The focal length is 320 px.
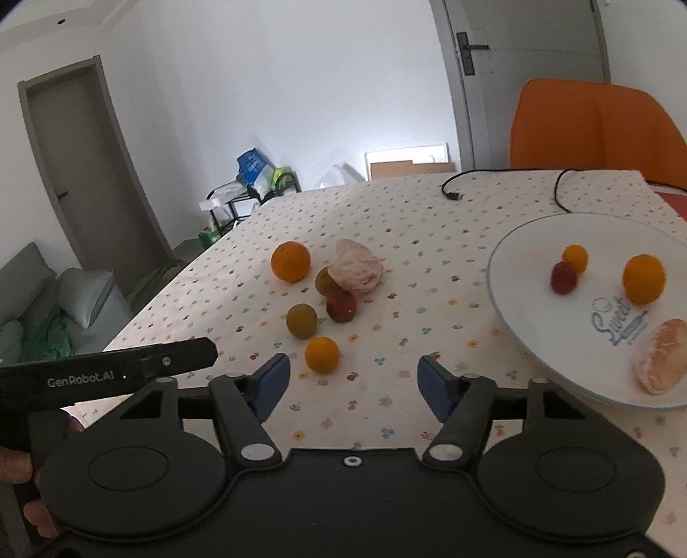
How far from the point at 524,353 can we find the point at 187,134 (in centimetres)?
252.3

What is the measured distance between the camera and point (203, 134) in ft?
6.40

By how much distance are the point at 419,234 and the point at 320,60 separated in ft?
5.37

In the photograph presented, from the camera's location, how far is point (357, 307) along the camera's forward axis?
0.890 ft

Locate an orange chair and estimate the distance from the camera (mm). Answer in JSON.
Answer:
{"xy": [597, 128], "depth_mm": 495}

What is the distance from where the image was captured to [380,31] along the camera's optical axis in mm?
1271

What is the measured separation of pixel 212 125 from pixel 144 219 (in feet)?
3.44

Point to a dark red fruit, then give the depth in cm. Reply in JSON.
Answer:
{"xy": [341, 306], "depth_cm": 25.4}

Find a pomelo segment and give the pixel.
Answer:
(661, 356)

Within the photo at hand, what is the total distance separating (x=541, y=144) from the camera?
53.0 centimetres

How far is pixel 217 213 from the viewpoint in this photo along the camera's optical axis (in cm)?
206.9

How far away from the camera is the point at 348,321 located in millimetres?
260

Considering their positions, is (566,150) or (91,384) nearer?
(91,384)

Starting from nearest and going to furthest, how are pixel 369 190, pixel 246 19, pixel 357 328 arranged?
pixel 357 328 < pixel 369 190 < pixel 246 19

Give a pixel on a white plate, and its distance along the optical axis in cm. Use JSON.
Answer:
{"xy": [528, 317], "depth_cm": 19.4}

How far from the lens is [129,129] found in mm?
2064

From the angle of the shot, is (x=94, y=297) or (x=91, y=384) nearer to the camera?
(x=91, y=384)

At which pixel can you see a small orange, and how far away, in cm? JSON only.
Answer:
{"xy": [321, 354], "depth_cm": 21.4}

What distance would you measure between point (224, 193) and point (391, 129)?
112.0 centimetres

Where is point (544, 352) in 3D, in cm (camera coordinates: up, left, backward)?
(-4.1, -11.5, -16.7)

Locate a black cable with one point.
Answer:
(555,189)

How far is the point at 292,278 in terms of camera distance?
32.2 cm

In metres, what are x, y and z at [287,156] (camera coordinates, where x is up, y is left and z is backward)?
(0.803, 0.415, -1.879)
